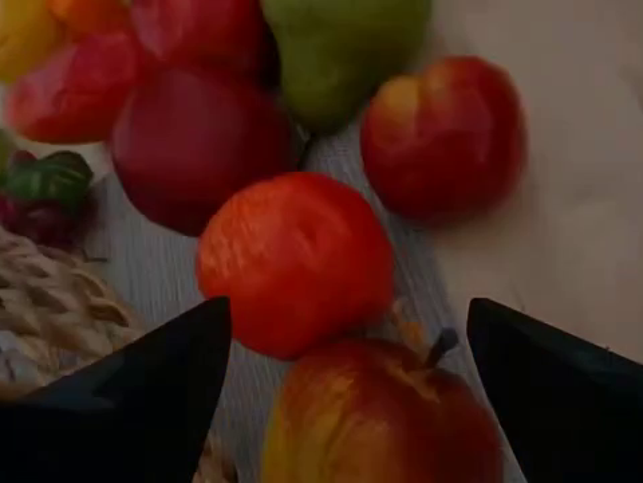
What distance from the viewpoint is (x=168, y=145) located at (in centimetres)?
19.1

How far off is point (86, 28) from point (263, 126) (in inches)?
7.97

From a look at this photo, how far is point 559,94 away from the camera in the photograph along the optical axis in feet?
0.618

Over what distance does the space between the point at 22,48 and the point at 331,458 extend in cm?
36.1

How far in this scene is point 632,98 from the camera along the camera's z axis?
176 millimetres

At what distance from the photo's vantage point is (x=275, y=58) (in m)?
0.227

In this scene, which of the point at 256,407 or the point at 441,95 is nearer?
the point at 441,95

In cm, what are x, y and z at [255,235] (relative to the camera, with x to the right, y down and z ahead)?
(-2.3, -0.2, 15.0)

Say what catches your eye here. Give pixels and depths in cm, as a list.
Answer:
- red-yellow apple (382, 416): 11.9 cm

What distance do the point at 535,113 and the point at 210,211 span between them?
0.494ft

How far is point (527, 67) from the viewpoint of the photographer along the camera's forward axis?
0.197 meters

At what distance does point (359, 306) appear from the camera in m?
0.160

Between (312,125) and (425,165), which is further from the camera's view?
(312,125)

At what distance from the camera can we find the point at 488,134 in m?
0.154

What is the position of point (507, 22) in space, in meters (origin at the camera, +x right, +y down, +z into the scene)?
(0.089, -0.105, 0.207)

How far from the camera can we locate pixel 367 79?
0.213 metres

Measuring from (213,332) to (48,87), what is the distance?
25.8 centimetres
